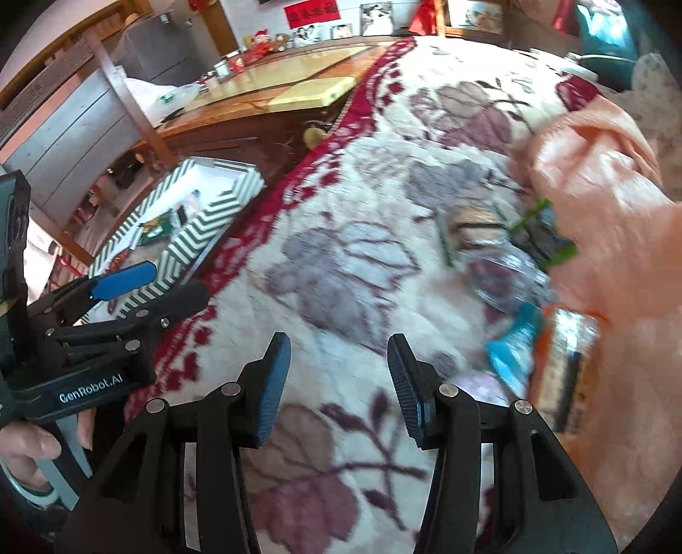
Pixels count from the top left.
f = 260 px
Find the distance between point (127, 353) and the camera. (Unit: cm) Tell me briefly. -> Estimated at 7.3 centimetres.
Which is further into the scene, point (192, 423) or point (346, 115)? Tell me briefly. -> That would be point (346, 115).
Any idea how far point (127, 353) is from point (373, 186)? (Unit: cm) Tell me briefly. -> approx 28.0 centimetres
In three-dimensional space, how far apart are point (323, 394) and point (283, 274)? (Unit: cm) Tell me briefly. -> It comes to 11.0 centimetres.
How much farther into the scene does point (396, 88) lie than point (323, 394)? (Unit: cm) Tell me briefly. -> By about 17.2 centimetres.
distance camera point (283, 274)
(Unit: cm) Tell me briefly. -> About 23.3 centimetres.
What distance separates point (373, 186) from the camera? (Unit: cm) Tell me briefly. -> That's 28.7 centimetres.
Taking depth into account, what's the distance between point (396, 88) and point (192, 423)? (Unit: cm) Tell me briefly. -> Straight line: 49.4 centimetres.
